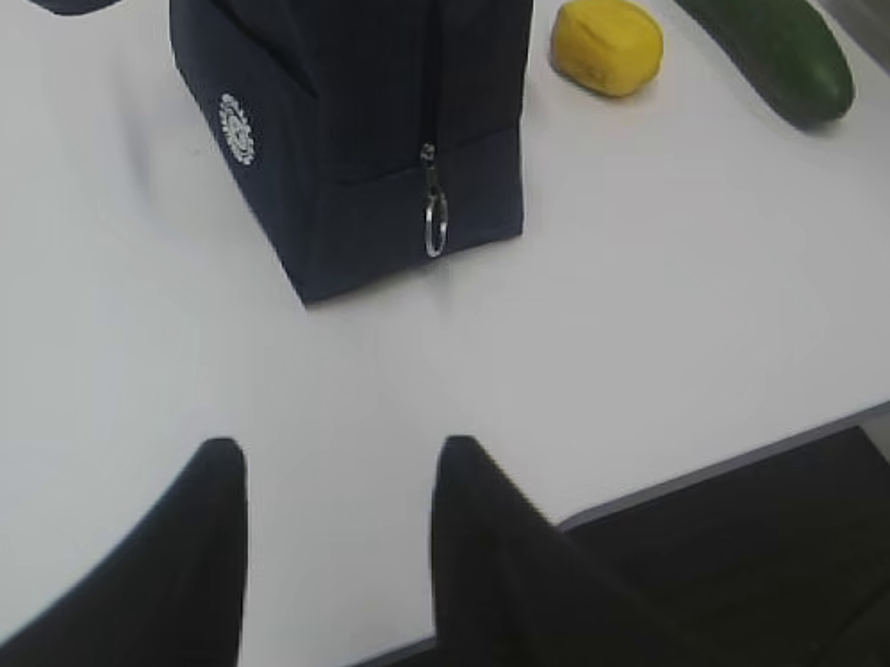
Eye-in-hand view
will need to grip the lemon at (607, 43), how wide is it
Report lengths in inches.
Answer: about 2.7 inches
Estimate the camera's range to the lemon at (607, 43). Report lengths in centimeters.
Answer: about 51.1 centimeters
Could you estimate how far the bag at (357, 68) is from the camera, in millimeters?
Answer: about 352 millimeters
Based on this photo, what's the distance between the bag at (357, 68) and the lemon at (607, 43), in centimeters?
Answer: about 22.4 centimeters
